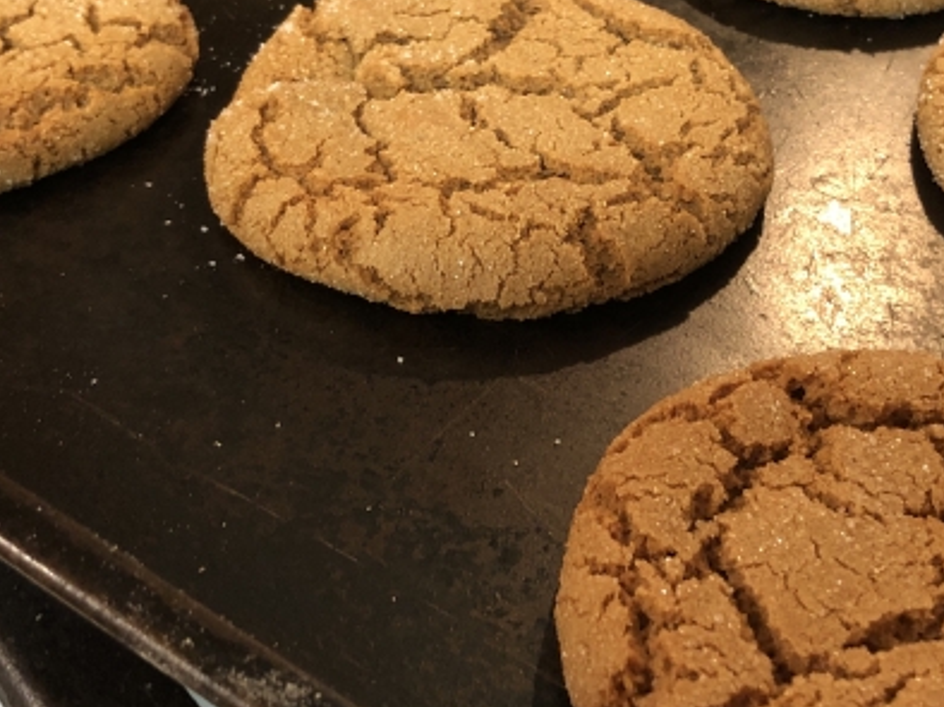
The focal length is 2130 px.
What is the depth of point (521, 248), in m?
0.30
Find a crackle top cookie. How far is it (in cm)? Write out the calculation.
Position in the image: (489, 144)
Edges: (212, 140), (767, 149)
Apparent size = √((767 − 212)² + (149 − 140)²) = 555 px
Actual size ≈ 8.3 cm
Depth = focal length × actual size / apparent size = 2130 × 8.3 / 555 = 31.9 cm
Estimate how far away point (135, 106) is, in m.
0.33
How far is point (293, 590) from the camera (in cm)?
27.1
